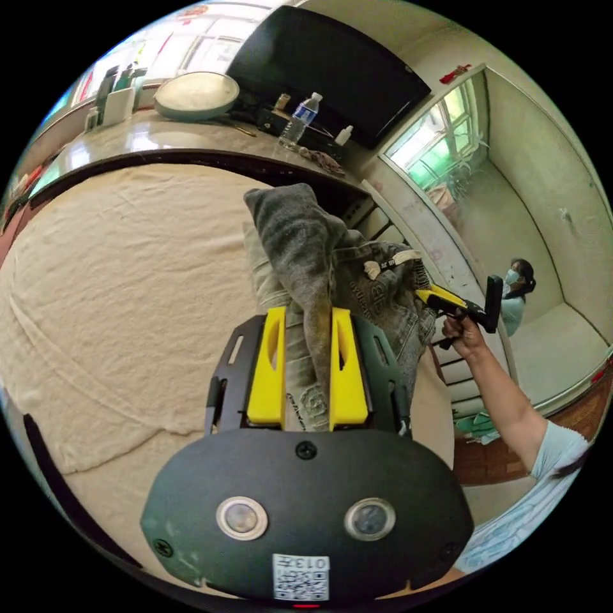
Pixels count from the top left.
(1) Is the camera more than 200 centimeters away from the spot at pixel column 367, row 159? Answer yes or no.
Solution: No.
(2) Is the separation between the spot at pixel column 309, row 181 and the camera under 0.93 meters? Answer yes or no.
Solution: Yes.
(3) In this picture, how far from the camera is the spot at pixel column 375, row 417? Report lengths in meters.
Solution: It's roughly 0.062 meters from the lens.
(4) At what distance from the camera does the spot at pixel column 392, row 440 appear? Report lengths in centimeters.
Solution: The spot at pixel column 392, row 440 sits about 4.7 centimeters away.
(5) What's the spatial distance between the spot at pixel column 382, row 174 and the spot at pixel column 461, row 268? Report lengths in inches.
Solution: About 30.8 inches, straight-line.
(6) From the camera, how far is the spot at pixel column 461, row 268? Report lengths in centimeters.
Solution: 82.0 centimeters, roughly.
